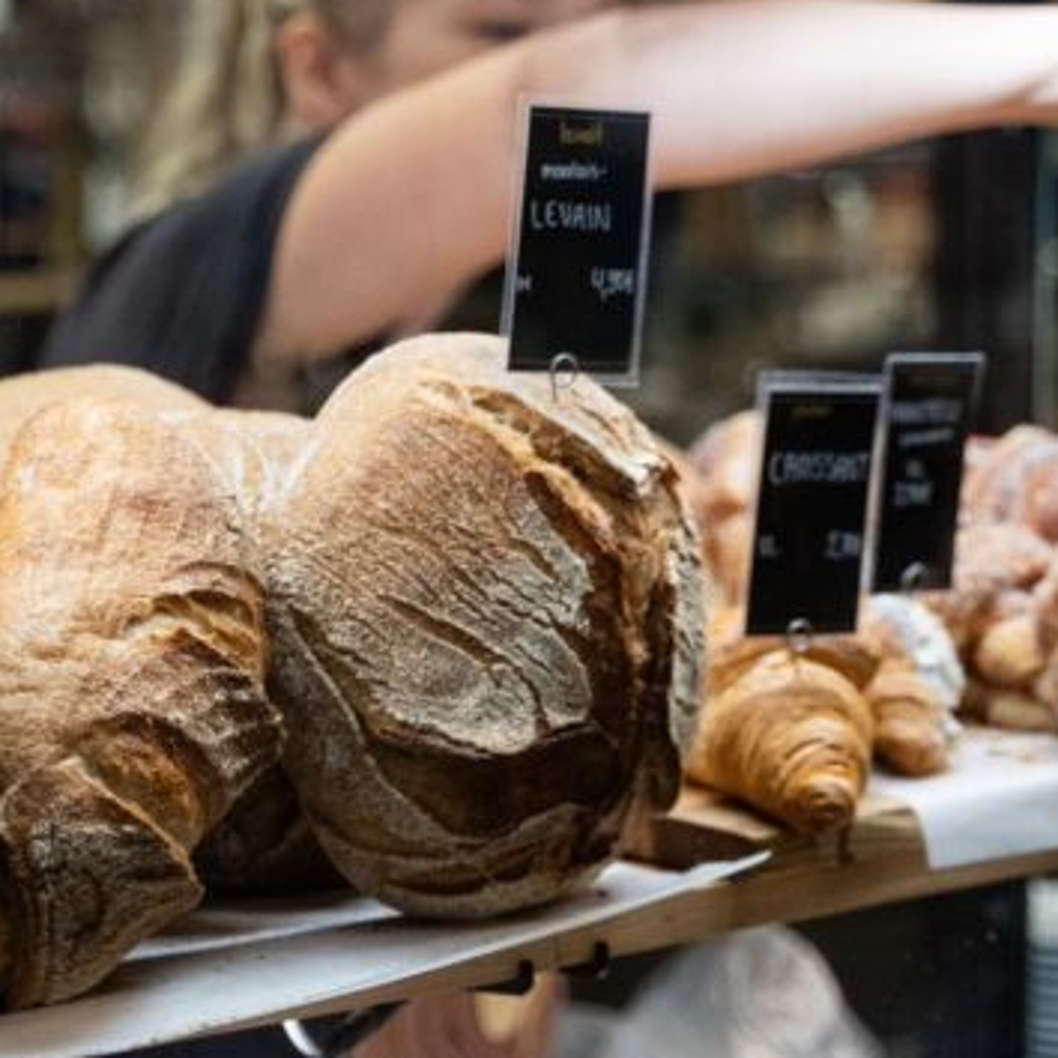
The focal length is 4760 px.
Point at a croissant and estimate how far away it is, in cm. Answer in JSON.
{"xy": [790, 730], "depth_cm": 180.0}
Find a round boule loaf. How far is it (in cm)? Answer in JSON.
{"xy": [482, 629], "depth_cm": 164.2}
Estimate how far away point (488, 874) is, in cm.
166.0
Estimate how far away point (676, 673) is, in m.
1.680
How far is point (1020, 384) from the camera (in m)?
2.432
